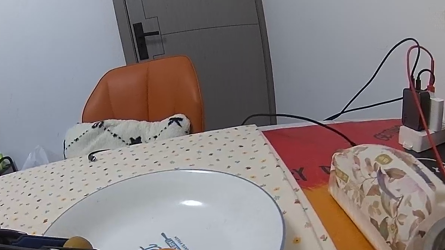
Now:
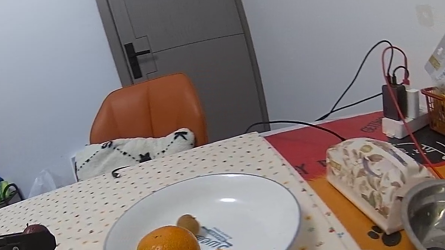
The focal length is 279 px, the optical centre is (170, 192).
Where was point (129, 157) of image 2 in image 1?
[119, 139]
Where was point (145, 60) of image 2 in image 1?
[153, 42]
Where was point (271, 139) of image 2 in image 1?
[269, 134]
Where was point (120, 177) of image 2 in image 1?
[95, 160]
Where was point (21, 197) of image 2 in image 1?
[15, 171]
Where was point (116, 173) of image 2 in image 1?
[92, 155]
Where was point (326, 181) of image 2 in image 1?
[328, 193]
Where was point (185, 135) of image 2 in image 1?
[180, 121]
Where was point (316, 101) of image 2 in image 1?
[327, 101]
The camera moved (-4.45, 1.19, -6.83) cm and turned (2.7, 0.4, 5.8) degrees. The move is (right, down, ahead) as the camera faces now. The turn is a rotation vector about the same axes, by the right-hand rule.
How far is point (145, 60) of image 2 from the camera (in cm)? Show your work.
In image 1: (153, 42)
Lens distortion: too large to triangulate
Depth ≈ 163.3 cm
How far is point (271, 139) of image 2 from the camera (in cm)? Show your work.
In image 1: (269, 134)
Lens distortion: too large to triangulate
Depth ≈ 54.7 cm
